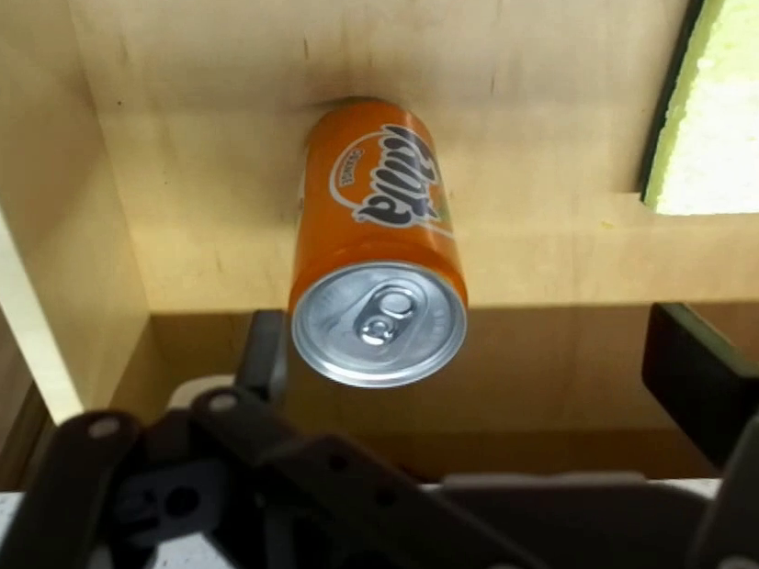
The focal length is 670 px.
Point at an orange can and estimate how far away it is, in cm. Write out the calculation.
Position in the image: (379, 233)
Endpoints: (298, 239), (456, 250)
Size in the image = sqrt((456 - 298)^2 + (250 - 239)^2) = 158 px
Real size ≈ 5.1 cm
Distance from the camera = focal length * real size / size in the image = 670 * 5.1 / 158 = 21.6 cm
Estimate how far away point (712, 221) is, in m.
0.309
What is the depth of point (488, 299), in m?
0.338
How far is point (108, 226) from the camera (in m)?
0.286
